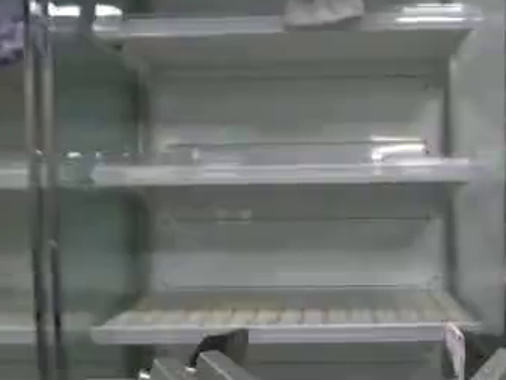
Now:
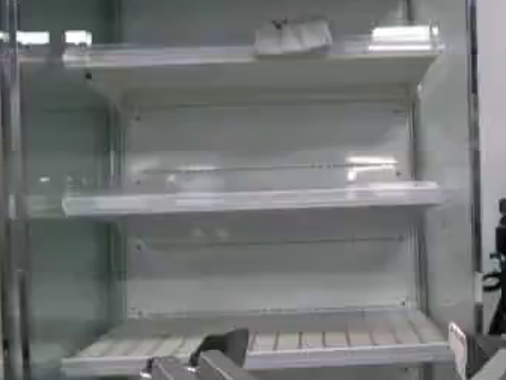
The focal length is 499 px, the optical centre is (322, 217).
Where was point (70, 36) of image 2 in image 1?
[100, 9]
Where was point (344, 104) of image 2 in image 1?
[374, 79]
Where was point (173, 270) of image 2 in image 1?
[200, 243]
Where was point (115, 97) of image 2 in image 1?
[144, 67]
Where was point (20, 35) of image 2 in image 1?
[52, 5]
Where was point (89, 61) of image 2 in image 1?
[119, 30]
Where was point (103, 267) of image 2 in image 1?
[130, 240]
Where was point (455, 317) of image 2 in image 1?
[483, 298]
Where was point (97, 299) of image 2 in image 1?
[125, 271]
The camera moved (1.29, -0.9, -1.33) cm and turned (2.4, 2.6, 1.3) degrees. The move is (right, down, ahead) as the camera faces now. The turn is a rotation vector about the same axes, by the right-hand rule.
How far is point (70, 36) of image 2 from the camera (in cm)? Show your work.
Match in image 1: (100, 9)
Lens distortion: small
With the camera's turn undone = (100, 9) rotated by (-2.4, -2.6, -1.3) degrees = (72, 34)
Parallax in x = 72 - 70 = 2 px, too small to triangulate
Estimated depth ≈ 124.1 cm
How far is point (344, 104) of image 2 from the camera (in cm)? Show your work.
Match in image 1: (374, 79)
Lens distortion: small
With the camera's turn undone = (374, 79) rotated by (-2.4, -2.6, -1.3) degrees = (348, 101)
Parallax in x = 348 - 344 = 4 px, too small to triangulate
Estimated depth ≈ 154.5 cm
